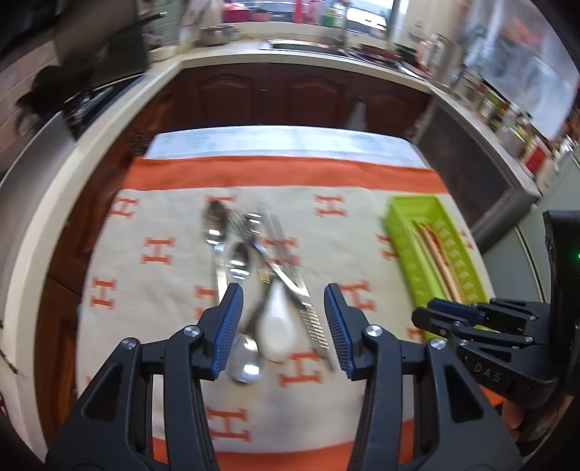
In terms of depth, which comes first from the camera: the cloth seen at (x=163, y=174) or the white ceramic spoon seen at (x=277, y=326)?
white ceramic spoon
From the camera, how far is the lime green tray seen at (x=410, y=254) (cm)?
27.6
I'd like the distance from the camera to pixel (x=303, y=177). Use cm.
38.0
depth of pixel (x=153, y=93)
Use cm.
46.7
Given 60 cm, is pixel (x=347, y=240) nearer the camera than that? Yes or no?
Yes
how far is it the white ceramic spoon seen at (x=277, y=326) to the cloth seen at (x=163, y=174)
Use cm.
32.4
